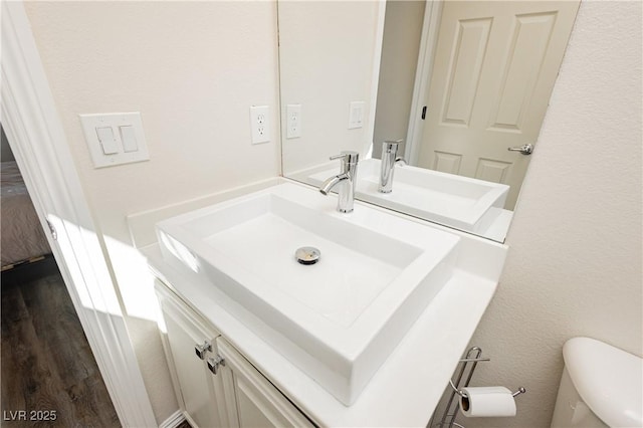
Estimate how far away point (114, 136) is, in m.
0.78
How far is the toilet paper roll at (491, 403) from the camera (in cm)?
67.3
